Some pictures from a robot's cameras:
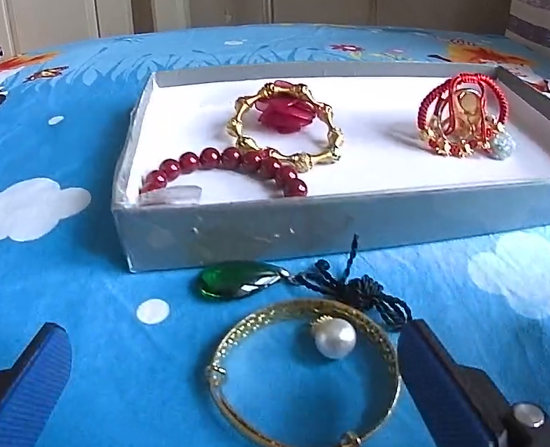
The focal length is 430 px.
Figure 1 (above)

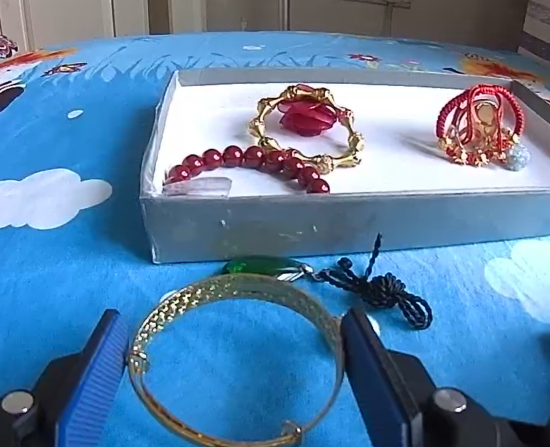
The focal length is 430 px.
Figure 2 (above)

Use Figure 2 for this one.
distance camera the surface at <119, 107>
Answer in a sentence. Its depth is about 31.4 centimeters.
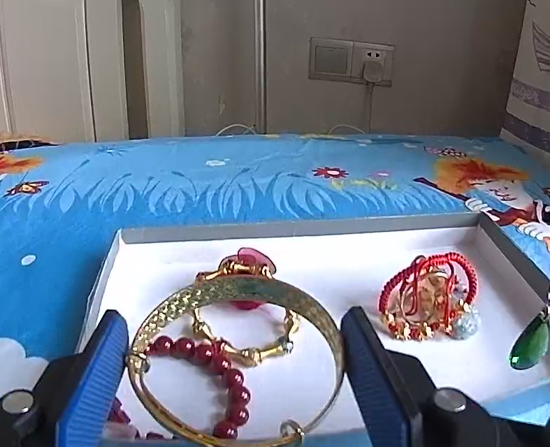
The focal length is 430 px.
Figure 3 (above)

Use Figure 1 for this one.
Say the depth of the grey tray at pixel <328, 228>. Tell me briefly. Depth: 17.2 centimeters.
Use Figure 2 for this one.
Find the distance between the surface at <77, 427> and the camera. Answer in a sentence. I'd estimate 7.2 centimeters.
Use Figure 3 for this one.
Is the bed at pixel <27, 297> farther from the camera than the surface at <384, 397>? yes
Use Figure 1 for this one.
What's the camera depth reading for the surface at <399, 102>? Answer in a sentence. That's 31.3 centimeters.
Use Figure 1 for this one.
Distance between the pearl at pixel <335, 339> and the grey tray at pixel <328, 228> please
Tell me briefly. Best guess: 4.9 centimeters.
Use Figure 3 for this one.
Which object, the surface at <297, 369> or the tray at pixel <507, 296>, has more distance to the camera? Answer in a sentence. The tray at pixel <507, 296> lies farther out.
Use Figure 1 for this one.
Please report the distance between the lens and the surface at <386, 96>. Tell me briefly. Estimated at 31.3 centimeters.
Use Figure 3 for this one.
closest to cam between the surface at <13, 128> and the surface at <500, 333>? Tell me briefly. Looks like the surface at <500, 333>.
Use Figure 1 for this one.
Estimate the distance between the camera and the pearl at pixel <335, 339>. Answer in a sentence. That's 13.9 centimeters.
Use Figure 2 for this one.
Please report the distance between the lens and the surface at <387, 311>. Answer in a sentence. Its depth is about 16.0 centimeters.
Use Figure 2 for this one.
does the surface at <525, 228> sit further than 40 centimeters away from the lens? no
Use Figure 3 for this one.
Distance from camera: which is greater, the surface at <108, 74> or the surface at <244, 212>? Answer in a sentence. The surface at <108, 74> is further away.
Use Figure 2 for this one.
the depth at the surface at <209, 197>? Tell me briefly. 15.7 centimeters.
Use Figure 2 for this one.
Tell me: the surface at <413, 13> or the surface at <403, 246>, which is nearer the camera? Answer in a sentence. The surface at <403, 246> is closer.
